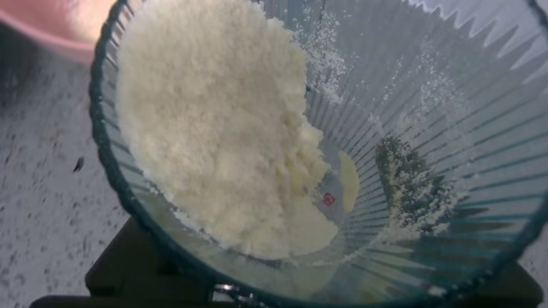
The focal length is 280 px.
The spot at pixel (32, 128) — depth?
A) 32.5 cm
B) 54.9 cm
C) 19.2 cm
C)
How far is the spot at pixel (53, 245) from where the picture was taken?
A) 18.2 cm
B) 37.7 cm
A)
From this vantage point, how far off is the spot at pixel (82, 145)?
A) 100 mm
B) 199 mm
B)
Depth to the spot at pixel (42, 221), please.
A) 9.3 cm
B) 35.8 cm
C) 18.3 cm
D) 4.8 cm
C)
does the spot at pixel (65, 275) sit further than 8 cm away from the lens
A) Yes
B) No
A)
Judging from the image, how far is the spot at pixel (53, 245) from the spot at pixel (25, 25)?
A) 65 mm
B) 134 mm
B)
